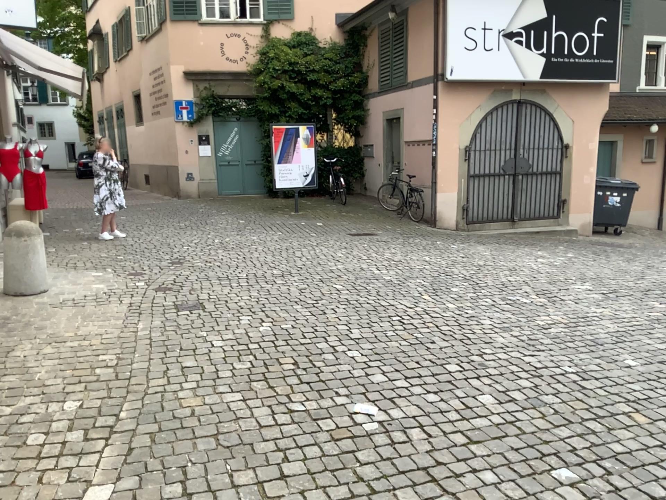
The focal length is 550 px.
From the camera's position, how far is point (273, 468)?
2.53 meters

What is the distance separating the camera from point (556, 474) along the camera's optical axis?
2.59 metres

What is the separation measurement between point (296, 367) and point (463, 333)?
1.55 meters

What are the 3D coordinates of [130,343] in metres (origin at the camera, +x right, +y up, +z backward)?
(-1.43, -0.68, -4.01)

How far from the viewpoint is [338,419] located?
3.02 metres

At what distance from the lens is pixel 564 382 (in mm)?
3615

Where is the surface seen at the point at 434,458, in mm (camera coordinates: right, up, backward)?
(520, -1009, -2676)

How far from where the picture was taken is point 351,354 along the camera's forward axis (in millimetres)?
3967

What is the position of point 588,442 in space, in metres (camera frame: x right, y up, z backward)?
(1.36, -1.00, -2.88)

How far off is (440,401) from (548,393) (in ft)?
2.42

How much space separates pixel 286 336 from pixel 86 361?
1440mm

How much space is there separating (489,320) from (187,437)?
2998 millimetres

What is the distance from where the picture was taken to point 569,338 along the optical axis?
4480 mm

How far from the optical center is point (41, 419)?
2.90m

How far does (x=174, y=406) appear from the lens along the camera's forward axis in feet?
10.2

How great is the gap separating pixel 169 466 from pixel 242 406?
25.4 inches

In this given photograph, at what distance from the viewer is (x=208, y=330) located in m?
4.37
